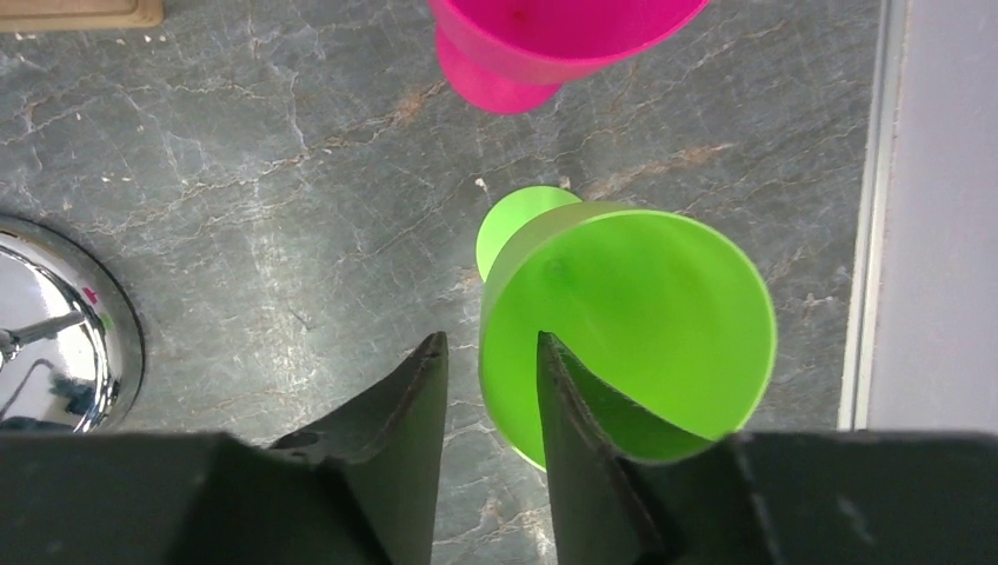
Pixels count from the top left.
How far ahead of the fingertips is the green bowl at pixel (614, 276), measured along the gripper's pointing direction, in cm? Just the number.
4.9

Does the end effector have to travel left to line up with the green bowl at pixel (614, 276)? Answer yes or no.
no

